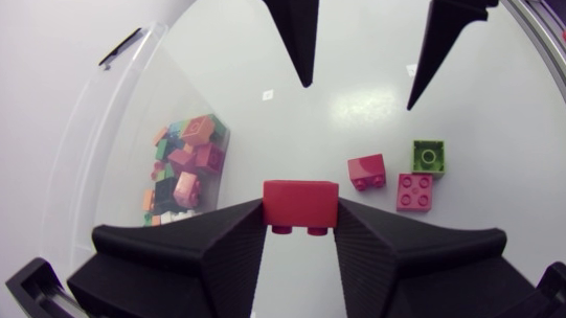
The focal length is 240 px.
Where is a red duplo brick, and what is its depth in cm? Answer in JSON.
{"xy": [300, 203], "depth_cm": 10.0}
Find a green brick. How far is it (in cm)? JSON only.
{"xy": [428, 149], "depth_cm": 20.2}
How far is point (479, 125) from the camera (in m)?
0.201
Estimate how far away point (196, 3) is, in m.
0.662
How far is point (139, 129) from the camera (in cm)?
16.8
